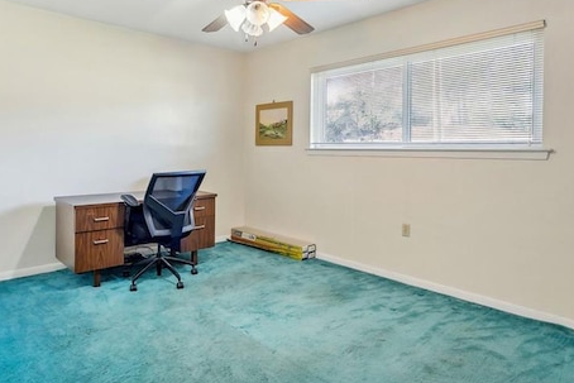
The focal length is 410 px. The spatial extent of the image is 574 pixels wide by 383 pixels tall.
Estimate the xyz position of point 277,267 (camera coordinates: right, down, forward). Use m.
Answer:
(-0.10, 0.72, 3.95)

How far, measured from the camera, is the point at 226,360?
223 cm

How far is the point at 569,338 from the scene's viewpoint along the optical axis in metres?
2.65

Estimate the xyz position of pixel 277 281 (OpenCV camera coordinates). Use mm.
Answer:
(-89, 763, 3550)

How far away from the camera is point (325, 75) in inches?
167

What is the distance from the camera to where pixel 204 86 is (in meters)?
4.70

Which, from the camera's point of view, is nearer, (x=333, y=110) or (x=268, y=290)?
(x=268, y=290)

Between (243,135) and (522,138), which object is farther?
(243,135)

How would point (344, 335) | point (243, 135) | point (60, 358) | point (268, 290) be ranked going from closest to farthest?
point (60, 358) < point (344, 335) < point (268, 290) < point (243, 135)

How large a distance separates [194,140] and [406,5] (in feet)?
8.56

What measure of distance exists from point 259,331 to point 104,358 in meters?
0.90

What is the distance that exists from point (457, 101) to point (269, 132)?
2152mm

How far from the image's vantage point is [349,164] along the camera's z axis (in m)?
4.00

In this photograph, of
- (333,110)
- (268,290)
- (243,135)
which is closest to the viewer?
(268,290)

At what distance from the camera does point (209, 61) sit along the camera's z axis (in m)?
4.71

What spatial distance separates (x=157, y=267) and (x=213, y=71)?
2.40 meters

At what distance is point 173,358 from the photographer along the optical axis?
2230 millimetres

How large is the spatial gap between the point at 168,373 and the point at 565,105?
114 inches

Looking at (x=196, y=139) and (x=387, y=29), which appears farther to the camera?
(x=196, y=139)

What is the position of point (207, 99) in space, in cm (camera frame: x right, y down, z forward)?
(-94, -110, 475)

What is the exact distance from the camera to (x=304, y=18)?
12.1 ft

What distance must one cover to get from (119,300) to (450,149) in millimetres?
2787

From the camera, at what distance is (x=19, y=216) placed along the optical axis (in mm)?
3419
